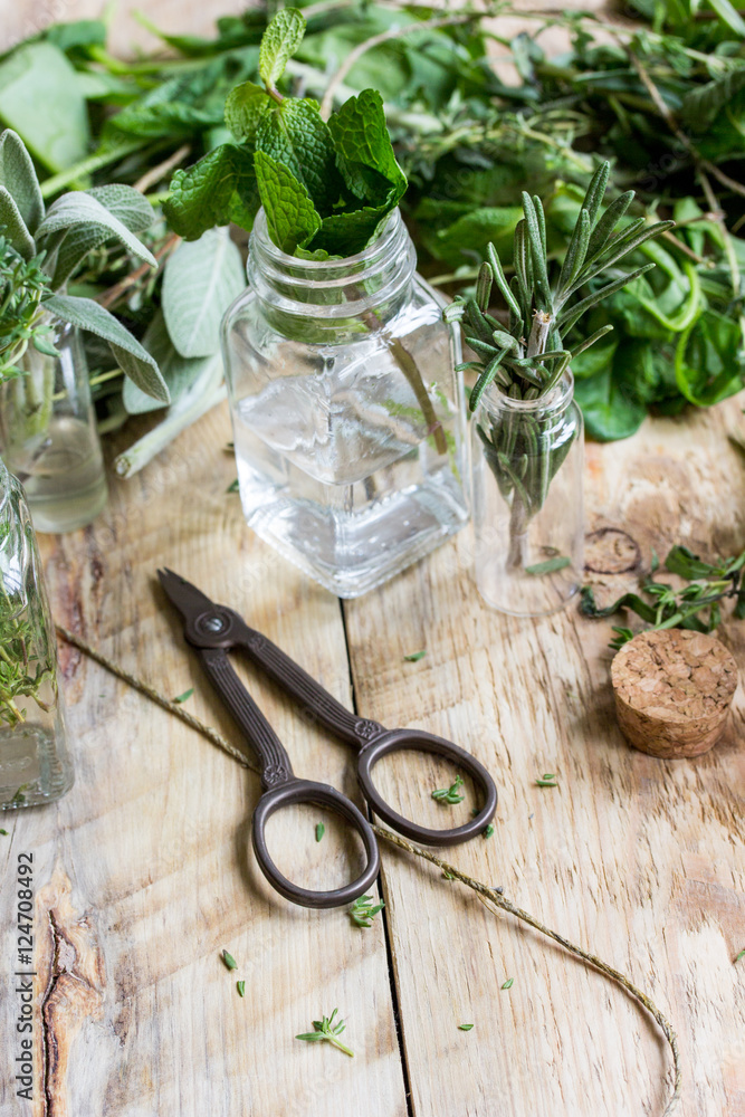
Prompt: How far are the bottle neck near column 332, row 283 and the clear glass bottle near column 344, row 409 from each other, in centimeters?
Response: 3.9 centimeters

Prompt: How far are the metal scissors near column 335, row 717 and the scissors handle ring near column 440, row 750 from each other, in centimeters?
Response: 3.0 centimeters

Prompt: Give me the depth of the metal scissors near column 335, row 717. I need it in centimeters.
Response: 45.7 centimeters

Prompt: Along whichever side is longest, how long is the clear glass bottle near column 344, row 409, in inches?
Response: 4.4 inches

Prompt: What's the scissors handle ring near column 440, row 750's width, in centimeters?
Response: 2.8 centimeters

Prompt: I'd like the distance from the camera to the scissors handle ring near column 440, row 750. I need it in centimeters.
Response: 45.1 centimeters

